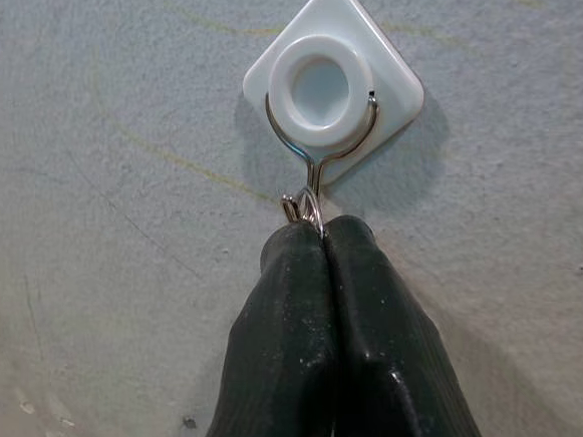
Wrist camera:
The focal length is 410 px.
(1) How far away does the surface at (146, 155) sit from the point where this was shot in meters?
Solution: 0.153
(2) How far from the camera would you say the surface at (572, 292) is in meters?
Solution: 0.102
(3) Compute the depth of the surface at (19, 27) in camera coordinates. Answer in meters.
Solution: 0.161
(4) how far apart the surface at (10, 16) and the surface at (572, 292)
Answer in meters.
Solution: 0.217
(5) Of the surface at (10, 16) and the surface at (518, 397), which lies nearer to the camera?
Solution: surface at (518, 397)
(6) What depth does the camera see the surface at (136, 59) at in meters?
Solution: 0.141
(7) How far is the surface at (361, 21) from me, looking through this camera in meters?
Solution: 0.103
